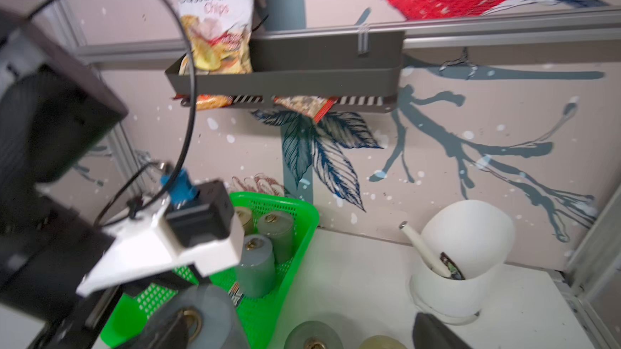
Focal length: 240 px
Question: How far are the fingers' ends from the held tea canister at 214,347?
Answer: 4.8 in

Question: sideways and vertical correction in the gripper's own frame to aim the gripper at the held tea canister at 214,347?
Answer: left 2.5 in, down 3.6 in

